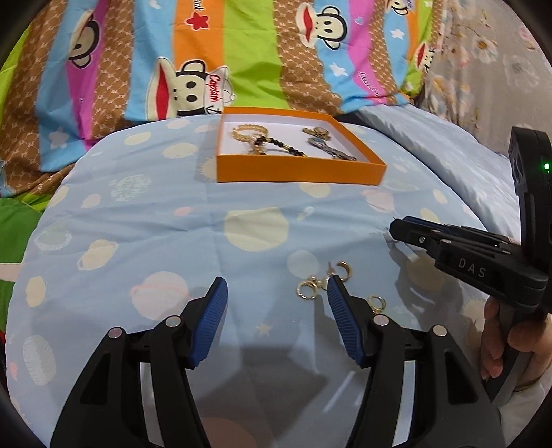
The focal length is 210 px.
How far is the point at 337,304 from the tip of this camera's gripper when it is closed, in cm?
4.5

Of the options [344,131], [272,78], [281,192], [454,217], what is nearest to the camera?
[281,192]

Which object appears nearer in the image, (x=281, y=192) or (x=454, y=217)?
(x=281, y=192)

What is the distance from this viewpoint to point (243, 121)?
356mm

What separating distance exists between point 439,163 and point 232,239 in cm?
42.6

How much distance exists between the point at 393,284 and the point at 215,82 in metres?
0.534

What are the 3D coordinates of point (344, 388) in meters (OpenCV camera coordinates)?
(0.042, 0.101, 0.096)

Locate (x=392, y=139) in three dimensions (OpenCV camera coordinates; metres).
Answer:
(0.287, -0.207, 0.438)

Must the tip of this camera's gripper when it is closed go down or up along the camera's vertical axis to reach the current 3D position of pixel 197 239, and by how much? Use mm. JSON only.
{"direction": "up", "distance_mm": 22}

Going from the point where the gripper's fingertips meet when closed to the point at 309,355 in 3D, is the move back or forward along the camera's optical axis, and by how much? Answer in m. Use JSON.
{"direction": "back", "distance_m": 0.019}

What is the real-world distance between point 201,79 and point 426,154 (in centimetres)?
53.5

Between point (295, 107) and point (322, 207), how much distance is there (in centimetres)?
41.2

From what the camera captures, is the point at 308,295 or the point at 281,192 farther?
the point at 281,192

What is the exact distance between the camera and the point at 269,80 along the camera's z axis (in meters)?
0.464

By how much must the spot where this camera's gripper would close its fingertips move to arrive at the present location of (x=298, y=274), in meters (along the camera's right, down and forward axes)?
(0.017, 0.003, 0.022)

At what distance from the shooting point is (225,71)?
1.332 ft

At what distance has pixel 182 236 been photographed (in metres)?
0.163

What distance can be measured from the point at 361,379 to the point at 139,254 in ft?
0.608

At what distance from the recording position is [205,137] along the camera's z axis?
0.295 meters

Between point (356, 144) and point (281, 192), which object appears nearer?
point (281, 192)

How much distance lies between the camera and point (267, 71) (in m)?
0.444

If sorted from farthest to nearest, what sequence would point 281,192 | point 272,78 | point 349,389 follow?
1. point 272,78
2. point 281,192
3. point 349,389

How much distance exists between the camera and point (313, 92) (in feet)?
1.526

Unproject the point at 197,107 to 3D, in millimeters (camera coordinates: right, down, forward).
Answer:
(-173, -259, 398)

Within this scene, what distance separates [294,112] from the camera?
0.364 meters

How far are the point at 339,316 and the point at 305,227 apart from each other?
99mm

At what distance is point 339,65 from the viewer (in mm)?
516
